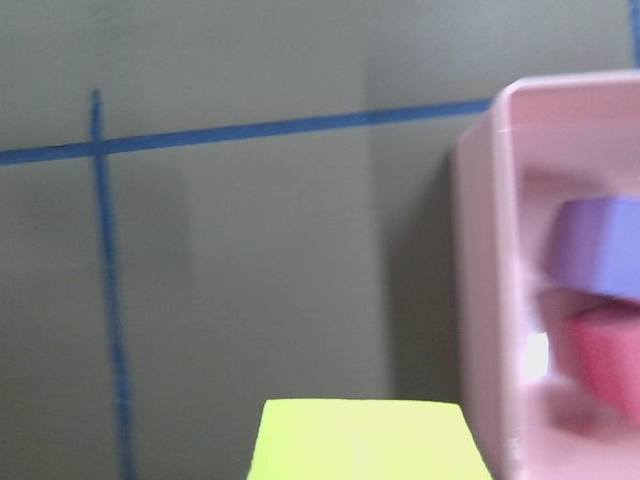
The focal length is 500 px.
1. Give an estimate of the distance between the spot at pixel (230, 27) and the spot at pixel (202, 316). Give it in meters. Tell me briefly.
0.212 m
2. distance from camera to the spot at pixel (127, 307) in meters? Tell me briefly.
I'd say 0.366 m.
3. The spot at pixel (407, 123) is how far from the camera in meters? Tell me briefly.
About 0.376 m from the camera.
